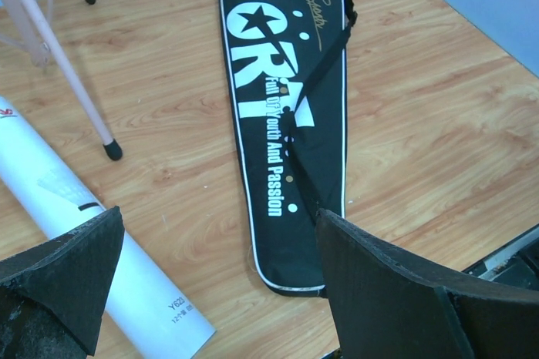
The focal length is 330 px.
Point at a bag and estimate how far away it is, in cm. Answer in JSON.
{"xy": [285, 25], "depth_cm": 55.8}
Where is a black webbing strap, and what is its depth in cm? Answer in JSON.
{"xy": [311, 196], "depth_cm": 39.8}
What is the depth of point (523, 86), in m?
0.586
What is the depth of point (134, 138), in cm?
46.6
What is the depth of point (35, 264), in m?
0.083
